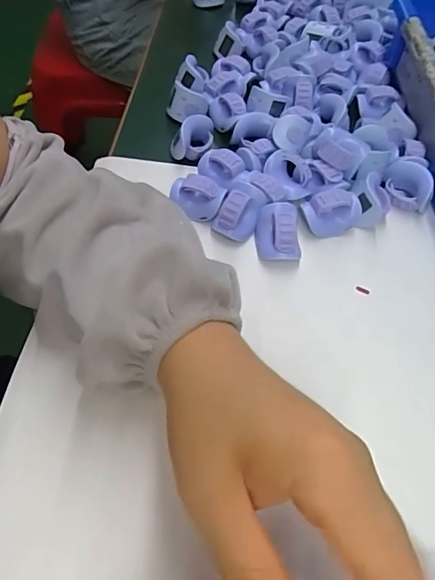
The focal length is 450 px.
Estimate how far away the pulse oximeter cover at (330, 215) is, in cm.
33.4
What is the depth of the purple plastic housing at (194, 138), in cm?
38.1
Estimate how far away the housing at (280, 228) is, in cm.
31.6
